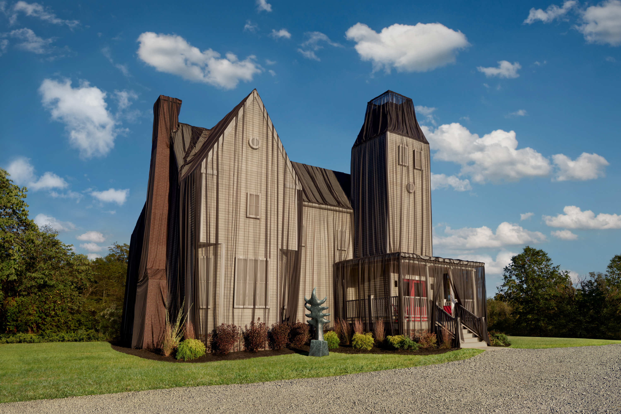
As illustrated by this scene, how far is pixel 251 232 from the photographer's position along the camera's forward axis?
1747 cm

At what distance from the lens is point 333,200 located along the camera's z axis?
22.2 meters

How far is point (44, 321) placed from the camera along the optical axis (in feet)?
88.0

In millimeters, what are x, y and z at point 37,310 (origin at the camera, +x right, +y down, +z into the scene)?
(-16742, 6330, 26656)

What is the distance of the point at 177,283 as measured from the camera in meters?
17.1

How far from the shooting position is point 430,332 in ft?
55.1

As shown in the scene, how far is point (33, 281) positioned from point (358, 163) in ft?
67.9

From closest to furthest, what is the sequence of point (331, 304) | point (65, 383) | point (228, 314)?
1. point (65, 383)
2. point (228, 314)
3. point (331, 304)

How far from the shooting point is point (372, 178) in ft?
73.3

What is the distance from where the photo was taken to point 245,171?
59.0 ft

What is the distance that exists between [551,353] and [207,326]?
11515 mm

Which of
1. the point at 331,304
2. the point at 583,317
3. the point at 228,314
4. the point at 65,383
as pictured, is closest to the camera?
the point at 65,383

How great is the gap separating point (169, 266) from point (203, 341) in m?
4.17

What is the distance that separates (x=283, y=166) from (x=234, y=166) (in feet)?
7.51

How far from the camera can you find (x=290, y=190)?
61.9 ft

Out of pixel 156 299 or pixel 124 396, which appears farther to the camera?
pixel 156 299

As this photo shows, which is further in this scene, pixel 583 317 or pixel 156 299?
pixel 583 317

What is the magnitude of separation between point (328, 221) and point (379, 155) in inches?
171

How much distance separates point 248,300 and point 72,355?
21.0 ft

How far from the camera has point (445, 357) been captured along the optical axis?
13.1 metres

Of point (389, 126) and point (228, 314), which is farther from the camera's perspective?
point (389, 126)

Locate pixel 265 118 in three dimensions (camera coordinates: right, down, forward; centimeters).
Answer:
(-196, -390, 1905)

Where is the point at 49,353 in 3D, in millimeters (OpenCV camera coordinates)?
(-9928, 5561, 16547)
